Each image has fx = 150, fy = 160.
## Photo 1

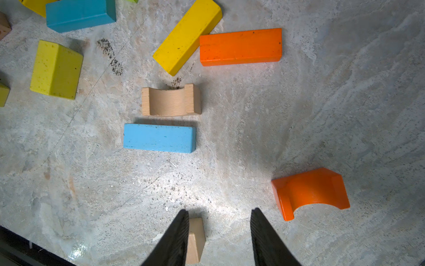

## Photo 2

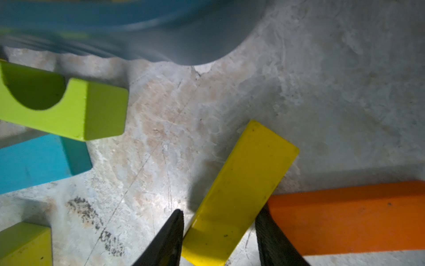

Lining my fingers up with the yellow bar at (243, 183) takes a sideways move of 16 mm to the right.
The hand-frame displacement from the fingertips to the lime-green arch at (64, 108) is 78 mm to the left, 64 mm up and 11 mm forward.
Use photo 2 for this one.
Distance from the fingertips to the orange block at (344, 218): 72 mm.
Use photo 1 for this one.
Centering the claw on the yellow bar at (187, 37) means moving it 33 mm to the left and 102 mm up.
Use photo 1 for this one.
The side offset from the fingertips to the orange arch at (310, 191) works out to 99 mm to the right.
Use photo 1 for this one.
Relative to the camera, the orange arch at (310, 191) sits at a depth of 155 mm.
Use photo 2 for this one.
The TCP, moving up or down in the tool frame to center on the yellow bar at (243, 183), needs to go 25 mm up.
